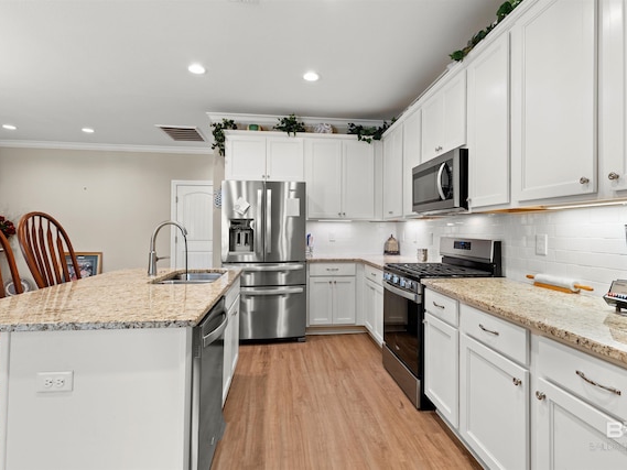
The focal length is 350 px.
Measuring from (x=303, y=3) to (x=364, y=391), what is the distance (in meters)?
2.66

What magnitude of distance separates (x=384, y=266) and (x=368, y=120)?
2.17m

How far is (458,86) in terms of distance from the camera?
7.76 ft

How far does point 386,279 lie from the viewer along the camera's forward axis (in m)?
2.90

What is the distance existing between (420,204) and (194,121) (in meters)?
3.10

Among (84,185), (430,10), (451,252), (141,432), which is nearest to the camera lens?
(141,432)

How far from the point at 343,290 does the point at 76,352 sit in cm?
303

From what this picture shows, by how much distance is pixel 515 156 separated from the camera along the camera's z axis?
5.94 ft

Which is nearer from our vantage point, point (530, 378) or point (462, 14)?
point (530, 378)

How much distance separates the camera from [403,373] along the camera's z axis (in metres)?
2.52

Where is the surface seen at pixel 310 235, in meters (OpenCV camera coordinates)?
(-0.04, 0.00, 4.45)

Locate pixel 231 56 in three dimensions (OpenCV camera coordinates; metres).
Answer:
(-0.65, -1.43, 2.84)

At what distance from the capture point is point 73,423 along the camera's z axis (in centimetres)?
119

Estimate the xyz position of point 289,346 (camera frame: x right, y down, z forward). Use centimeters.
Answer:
(-25, 116, 368)

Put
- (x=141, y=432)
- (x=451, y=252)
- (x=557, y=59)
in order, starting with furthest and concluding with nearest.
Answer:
(x=451, y=252), (x=557, y=59), (x=141, y=432)

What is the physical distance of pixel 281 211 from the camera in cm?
375

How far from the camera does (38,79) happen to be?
132 inches

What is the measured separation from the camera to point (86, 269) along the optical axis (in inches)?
221

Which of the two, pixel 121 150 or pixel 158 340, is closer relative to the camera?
pixel 158 340

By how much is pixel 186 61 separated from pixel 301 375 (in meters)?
2.76

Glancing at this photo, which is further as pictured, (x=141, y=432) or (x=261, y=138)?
(x=261, y=138)

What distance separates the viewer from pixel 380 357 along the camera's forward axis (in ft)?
10.9

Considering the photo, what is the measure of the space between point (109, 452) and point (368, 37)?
2752mm
